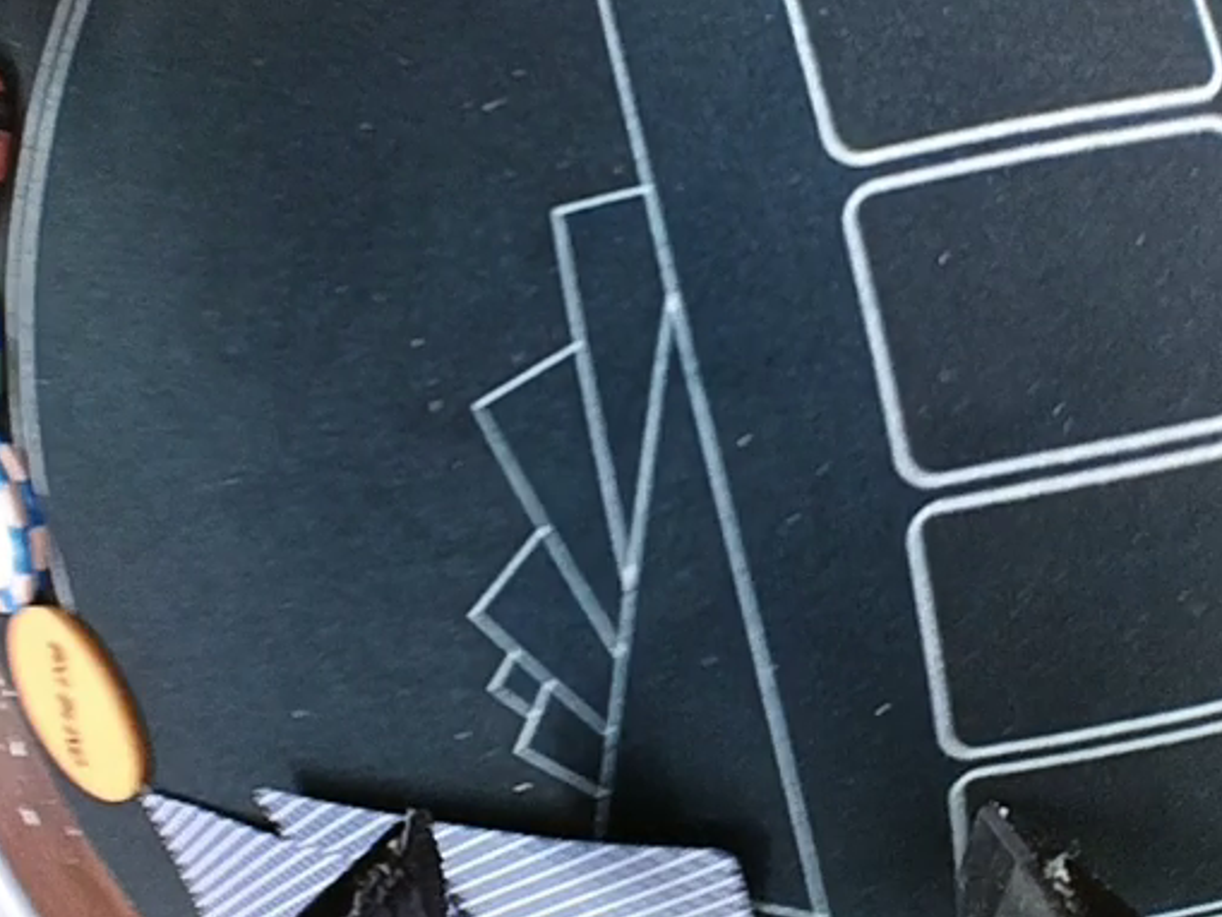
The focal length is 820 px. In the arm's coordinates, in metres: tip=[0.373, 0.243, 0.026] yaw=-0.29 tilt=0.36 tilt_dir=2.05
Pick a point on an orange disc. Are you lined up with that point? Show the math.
Orange disc: at (73, 694)
Going straight down, the gripper lands at: (728, 821)
Offset right in the image ≈ -0.146 m
Offset up in the image ≈ -0.007 m, ignoring height (the point only appears above the landing spot because of the viewpoint)
Image right, in the arm's axes = (cos(yaw), sin(yaw)) = (cos(-0.29), sin(-0.29)) = (0.958, -0.286)
Image up, in the arm's axes = (-sin(yaw), cos(yaw)) = (0.286, 0.958)
Move = offset right × image right + offset up × image up = -0.146 × (0.958, -0.286) + (-0.007) × (0.286, 0.958) = (-0.142, 0.035) m
Goal = tip + move = (0.373, 0.243) + (-0.142, 0.035) = (0.231, 0.278) m
Length of the move = √((-0.142)² + 0.035²) = 0.146 m
Lined up (within 0.02 m)? 0.146 ≥ 0.02, so no
